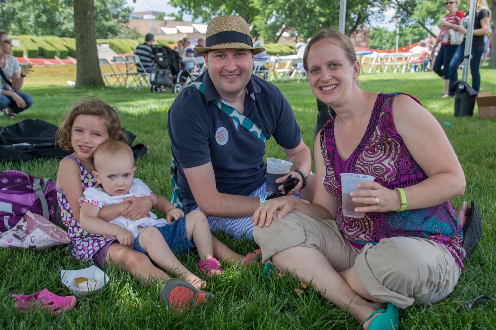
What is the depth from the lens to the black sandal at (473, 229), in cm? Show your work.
Edge pixels: (471, 199), (469, 256)
Physical size across the line of sight ≈ 32.4 cm
Apparent size = √((471 - 469)² + (256 - 199)²) = 57 px
Focal length ≈ 410 px
Depth = focal length × physical size / apparent size = 410 × 32.4 / 57 = 233.1 cm
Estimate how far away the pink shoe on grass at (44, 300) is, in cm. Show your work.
Edge pixels: (11, 297), (76, 302)
Physical size across the line of sight ≈ 31.2 cm
Apparent size = √((76 - 11)² + (302 - 297)²) = 65 px
Depth = focal length × physical size / apparent size = 410 × 31.2 / 65 = 196.8 cm
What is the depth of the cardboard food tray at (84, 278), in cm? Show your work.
Edge pixels: (62, 283), (108, 276)
Physical size across the line of sight ≈ 25.3 cm
Apparent size = √((108 - 62)² + (283 - 276)²) = 47 px
Depth = focal length × physical size / apparent size = 410 × 25.3 / 47 = 220.7 cm
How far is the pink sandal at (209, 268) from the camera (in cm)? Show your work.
Edge pixels: (197, 266), (221, 266)
Physical size across the line of sight ≈ 13.8 cm
Apparent size = 221 - 197 = 24 px
Depth = focal length × physical size / apparent size = 410 × 13.8 / 24 = 235.8 cm
